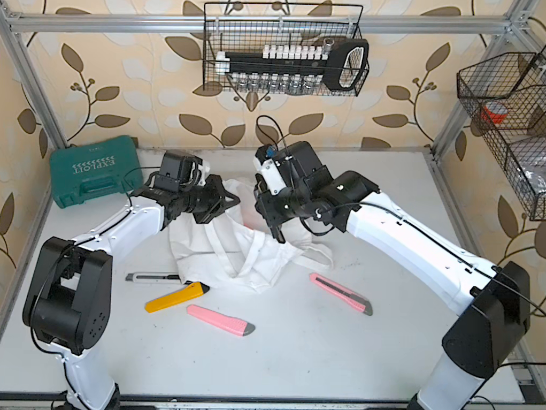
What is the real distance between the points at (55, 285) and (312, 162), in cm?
41.6
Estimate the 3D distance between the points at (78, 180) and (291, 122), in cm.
64.0
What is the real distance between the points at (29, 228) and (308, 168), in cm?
83.5
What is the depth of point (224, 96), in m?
1.120
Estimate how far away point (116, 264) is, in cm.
55.6
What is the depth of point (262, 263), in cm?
90.4
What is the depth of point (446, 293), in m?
0.482
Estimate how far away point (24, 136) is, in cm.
107.3
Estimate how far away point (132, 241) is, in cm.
59.2
